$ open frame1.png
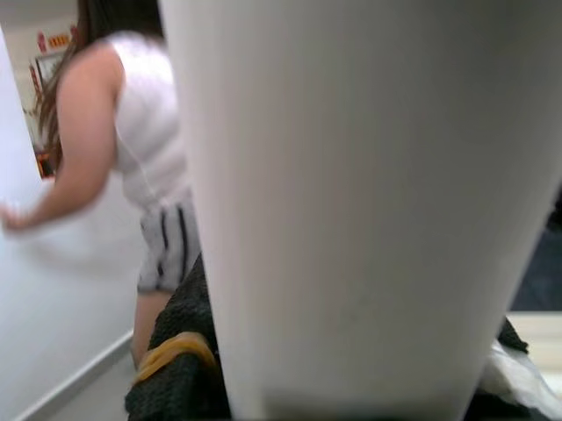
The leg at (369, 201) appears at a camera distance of 0.049 m.
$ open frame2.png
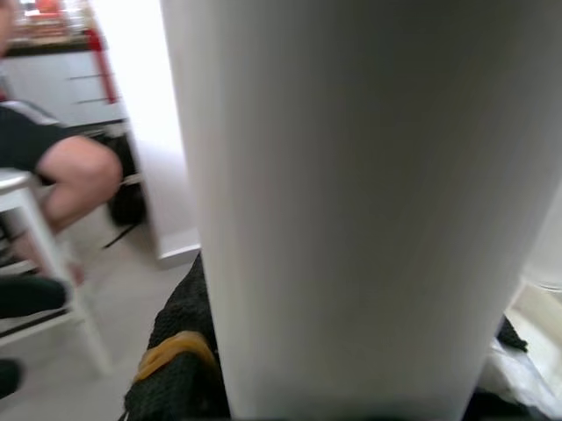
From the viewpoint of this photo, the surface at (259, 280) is 0.051 m away.
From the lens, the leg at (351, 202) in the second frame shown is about 0.045 m away.
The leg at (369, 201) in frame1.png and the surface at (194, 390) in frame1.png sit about 0.050 m from each other.
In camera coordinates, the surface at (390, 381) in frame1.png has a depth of 0.062 m.
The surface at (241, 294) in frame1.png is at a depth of 0.062 m.
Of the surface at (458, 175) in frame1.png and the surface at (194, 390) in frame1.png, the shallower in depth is the surface at (458, 175) in frame1.png.
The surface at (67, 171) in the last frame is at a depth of 0.892 m.
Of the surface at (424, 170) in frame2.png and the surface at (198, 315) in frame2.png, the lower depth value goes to the surface at (424, 170) in frame2.png.
